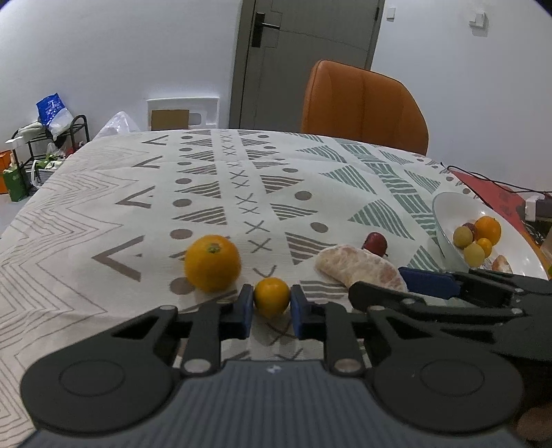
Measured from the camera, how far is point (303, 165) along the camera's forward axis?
32.6 centimetres

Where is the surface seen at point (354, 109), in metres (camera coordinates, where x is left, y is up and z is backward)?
(-0.244, 0.362, -0.680)

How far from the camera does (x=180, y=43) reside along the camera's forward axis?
1.131 metres

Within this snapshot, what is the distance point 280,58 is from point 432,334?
1.638m

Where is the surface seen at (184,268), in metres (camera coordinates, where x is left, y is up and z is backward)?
(0.059, -0.026, -0.162)

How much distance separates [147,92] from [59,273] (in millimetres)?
1558

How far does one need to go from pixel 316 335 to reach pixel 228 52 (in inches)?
63.04

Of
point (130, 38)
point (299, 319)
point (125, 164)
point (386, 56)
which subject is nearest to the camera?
point (299, 319)

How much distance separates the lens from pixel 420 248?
0.237 meters

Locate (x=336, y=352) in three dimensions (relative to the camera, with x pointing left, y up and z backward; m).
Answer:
(-0.018, -0.035, -0.066)

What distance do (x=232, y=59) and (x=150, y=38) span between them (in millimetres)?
534

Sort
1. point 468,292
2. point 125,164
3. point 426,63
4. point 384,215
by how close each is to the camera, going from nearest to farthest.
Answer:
point 468,292, point 384,215, point 125,164, point 426,63

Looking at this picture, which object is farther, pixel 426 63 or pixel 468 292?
pixel 426 63

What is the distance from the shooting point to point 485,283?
12.4 cm

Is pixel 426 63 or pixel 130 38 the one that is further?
pixel 130 38

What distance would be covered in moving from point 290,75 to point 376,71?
576 millimetres

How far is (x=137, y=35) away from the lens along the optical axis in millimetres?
1019

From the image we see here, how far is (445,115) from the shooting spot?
0.894 meters

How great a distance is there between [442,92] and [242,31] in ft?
3.725

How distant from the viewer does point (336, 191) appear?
287 millimetres

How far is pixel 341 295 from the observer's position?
7.23 inches

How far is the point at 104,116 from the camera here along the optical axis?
4.210ft

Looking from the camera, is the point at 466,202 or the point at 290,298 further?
the point at 466,202
